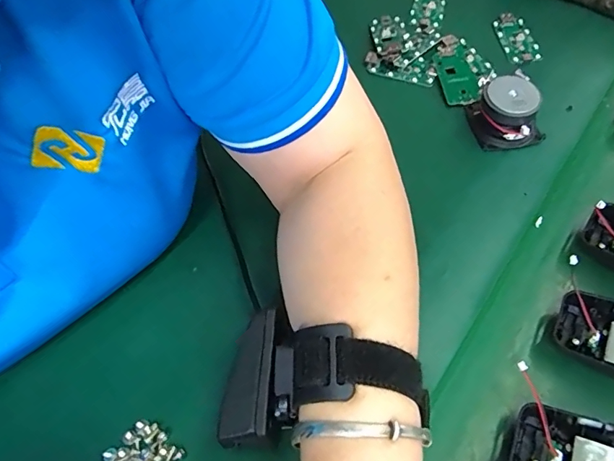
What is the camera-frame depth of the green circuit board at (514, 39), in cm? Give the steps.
Edge pixels: (502, 13), (529, 63)
Physical span parallel to the image plane ≈ 5.4 cm
Span in the image = √((529 - 502)² + (63 - 13)²) = 57 px
Focal length ≈ 460 px
Depth = focal length · physical span / span in the image = 460 · 5.4 / 57 = 43.6 cm
